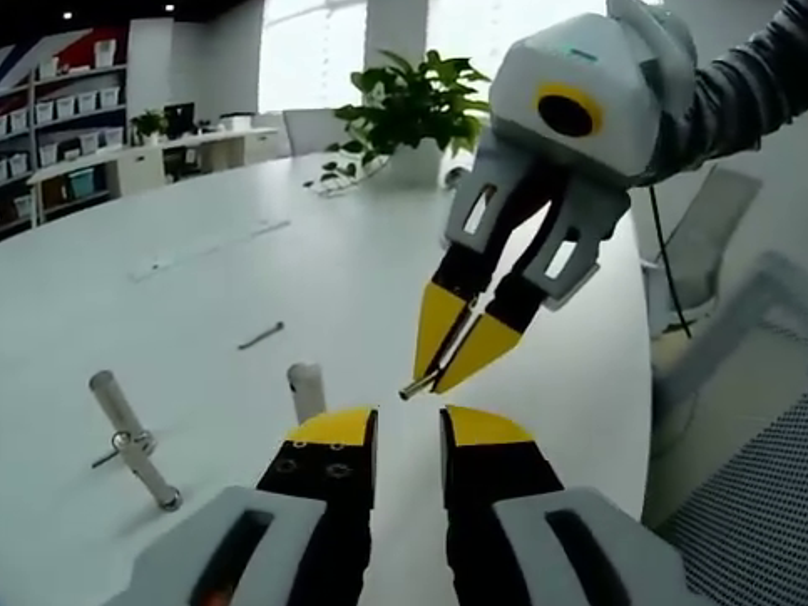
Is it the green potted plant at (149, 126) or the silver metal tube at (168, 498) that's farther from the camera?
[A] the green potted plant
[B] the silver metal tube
A
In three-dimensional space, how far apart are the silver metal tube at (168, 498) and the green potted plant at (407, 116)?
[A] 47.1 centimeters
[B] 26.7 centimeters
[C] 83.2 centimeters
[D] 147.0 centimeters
C
